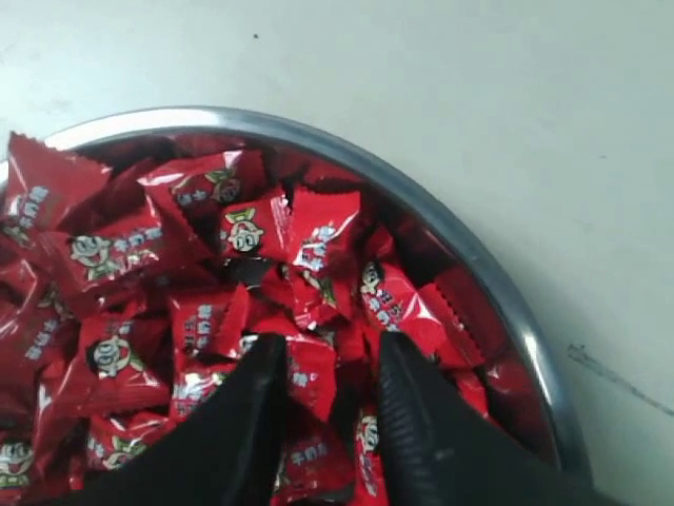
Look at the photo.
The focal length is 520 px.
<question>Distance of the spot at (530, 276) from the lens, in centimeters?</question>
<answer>18.0 cm.</answer>
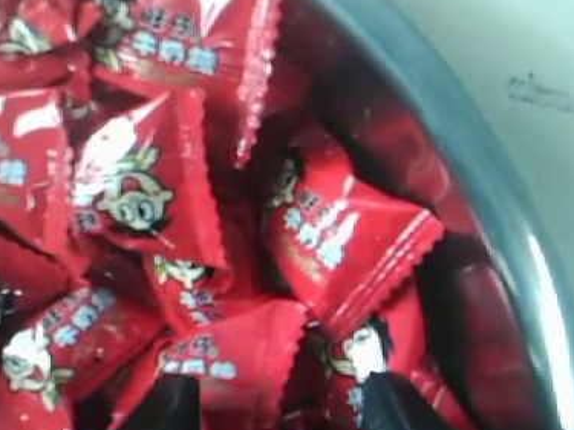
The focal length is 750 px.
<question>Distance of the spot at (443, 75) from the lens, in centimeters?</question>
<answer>11.3 cm.</answer>
